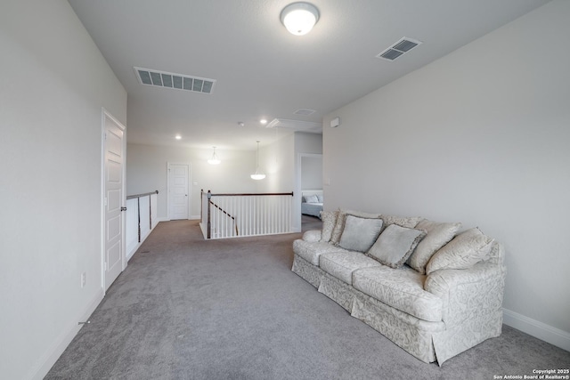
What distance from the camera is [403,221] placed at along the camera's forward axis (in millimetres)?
2738

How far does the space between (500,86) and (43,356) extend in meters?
4.22

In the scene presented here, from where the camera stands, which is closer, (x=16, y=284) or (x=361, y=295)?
(x=16, y=284)

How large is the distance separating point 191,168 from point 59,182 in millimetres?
7374

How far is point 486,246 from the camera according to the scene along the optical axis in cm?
188

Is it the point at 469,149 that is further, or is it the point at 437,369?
the point at 469,149

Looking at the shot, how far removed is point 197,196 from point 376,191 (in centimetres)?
718

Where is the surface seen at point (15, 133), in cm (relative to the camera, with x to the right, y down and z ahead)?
(-153, -32, 135)

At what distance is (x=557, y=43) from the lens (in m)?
1.92

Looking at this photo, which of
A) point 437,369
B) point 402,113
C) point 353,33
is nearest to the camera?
point 437,369

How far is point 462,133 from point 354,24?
5.22 feet

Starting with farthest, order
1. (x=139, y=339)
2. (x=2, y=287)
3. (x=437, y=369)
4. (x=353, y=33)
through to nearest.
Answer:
(x=353, y=33), (x=139, y=339), (x=437, y=369), (x=2, y=287)

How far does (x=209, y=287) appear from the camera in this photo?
9.73 ft

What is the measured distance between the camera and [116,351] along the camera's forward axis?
1.81 m

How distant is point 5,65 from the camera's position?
128cm

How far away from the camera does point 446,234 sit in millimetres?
2186

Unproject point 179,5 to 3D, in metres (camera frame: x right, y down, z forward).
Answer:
(-0.88, -1.54, 1.99)

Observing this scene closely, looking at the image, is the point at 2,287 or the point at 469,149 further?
the point at 469,149

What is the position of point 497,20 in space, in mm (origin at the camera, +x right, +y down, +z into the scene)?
(1906, -1526, 2141)

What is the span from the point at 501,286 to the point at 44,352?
3482 millimetres

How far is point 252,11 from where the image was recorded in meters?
2.04

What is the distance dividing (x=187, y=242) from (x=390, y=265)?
14.5ft

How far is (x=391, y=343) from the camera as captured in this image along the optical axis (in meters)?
1.91
